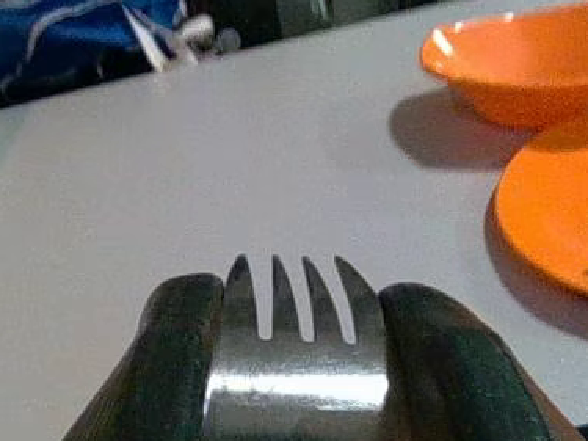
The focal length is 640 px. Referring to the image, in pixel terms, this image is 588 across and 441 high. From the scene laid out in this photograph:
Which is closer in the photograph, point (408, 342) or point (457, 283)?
point (408, 342)

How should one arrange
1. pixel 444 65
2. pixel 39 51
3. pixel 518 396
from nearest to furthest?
pixel 518 396 → pixel 444 65 → pixel 39 51

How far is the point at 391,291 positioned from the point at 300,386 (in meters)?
0.023

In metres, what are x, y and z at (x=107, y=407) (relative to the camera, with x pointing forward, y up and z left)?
(0.067, -0.020, 0.020)

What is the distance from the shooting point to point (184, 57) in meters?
0.858

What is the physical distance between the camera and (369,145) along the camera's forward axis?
526mm

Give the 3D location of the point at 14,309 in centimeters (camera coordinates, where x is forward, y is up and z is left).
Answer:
(39.7, -5.7, 18.0)

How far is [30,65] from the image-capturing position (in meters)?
0.869

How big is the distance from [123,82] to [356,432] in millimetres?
807

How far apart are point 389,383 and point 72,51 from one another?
2.868 ft

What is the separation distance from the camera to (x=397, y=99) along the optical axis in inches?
23.54

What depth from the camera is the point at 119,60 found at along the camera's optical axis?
893 millimetres

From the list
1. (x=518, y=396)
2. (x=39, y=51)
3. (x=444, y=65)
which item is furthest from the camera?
(x=39, y=51)

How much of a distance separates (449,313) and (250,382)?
2.8 cm

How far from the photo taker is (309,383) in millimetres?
82

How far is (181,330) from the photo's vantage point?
8.3 cm

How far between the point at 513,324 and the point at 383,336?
0.248 meters

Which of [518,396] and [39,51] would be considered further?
[39,51]

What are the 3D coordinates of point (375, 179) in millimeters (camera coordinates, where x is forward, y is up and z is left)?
(474, 29, -59)

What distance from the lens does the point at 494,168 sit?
1.502 feet

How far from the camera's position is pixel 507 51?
56.9 centimetres

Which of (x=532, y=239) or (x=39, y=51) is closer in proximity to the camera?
(x=532, y=239)

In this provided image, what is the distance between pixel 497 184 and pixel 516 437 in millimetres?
380
